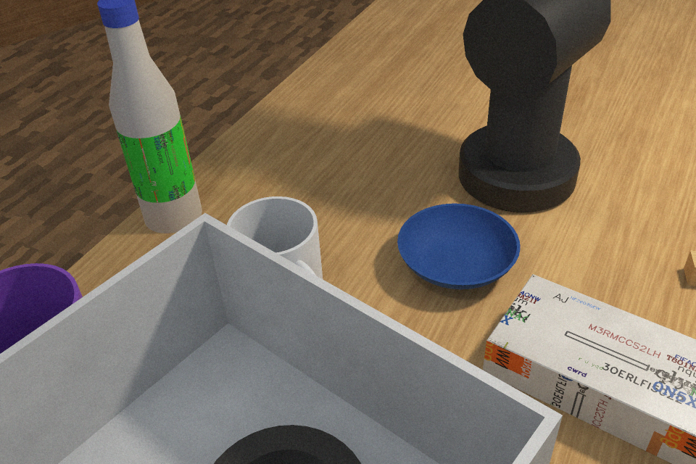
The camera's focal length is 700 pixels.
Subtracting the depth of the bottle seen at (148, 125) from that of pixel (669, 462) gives -13.1 centimetres.
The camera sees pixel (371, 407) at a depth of 52.6 centimetres.
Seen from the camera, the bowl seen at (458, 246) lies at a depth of 67.6 centimetres.
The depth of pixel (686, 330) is 59.1 centimetres.
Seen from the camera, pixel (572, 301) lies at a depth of 56.7 centimetres.
